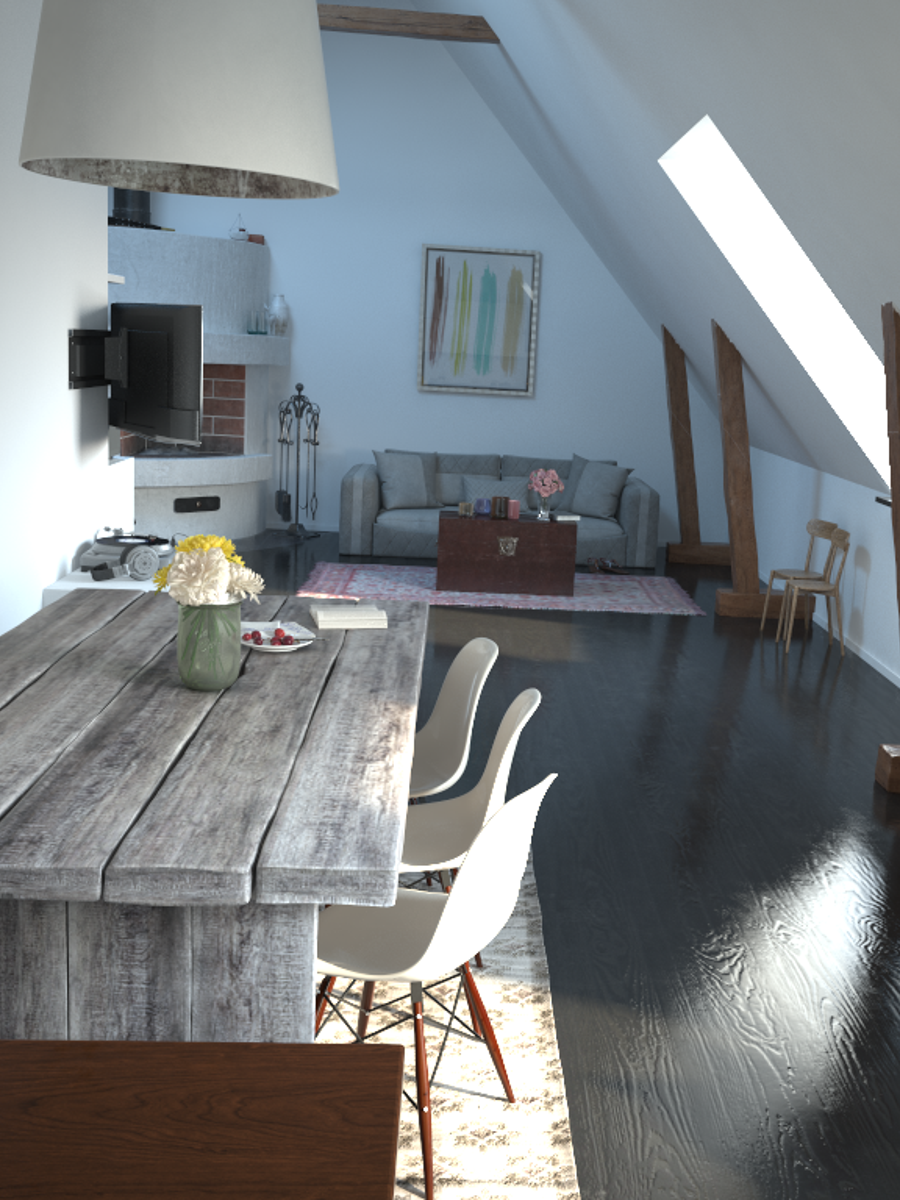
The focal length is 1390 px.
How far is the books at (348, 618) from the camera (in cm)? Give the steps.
Endpoints: (312, 617), (386, 616)
Real span ≈ 22.5 cm
Span in the image = √((386 - 312)² + (617 - 616)²) = 74 px
Depth = focal length · real span / span in the image = 1390 · 22.5 / 74 = 422.6 cm
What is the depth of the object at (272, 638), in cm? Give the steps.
Endpoints: (241, 637), (294, 638)
Real span ≈ 14.5 cm
Span in the image = √((294 - 241)² + (638 - 637)²) = 53 px
Depth = focal length · real span / span in the image = 1390 · 14.5 / 53 = 380.3 cm
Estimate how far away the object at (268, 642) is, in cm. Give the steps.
Endpoints: (240, 640), (313, 640)
Real span ≈ 19.8 cm
Span in the image = 313 - 240 = 73 px
Depth = focal length · real span / span in the image = 1390 · 19.8 / 73 = 377.0 cm
